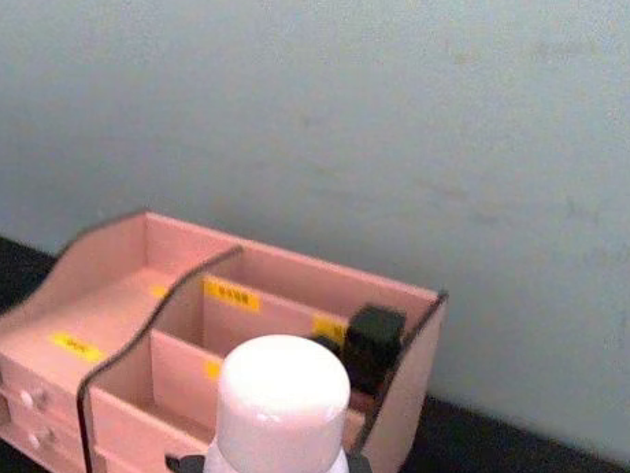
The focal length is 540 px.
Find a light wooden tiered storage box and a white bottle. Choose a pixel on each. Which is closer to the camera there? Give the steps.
Light wooden tiered storage box: pixel (97, 370), depth: about 34.2 cm
White bottle: pixel (274, 469), depth: about 13.2 cm
Compare the depths: 13.2 < 34.2
Closer: white bottle
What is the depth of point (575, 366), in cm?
42.7
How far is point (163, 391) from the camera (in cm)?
38.5
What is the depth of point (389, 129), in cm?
43.4
